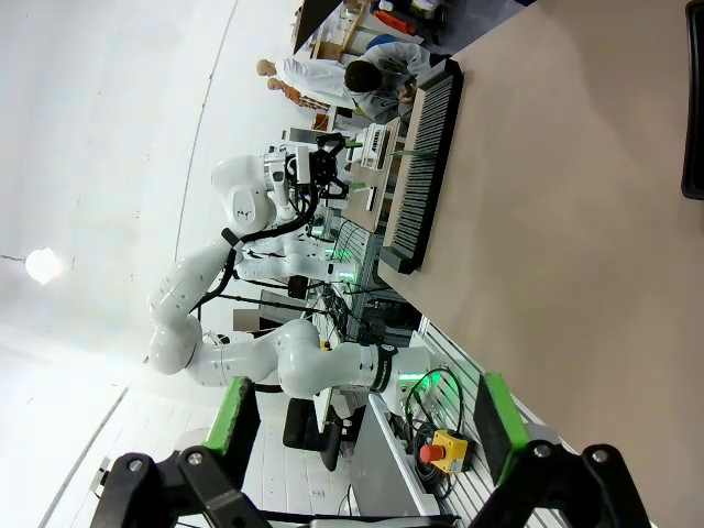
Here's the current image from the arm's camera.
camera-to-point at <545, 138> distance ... 0.5 m.
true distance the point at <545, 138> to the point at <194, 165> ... 5.1 m.
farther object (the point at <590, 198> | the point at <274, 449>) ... The point at <274, 449>.
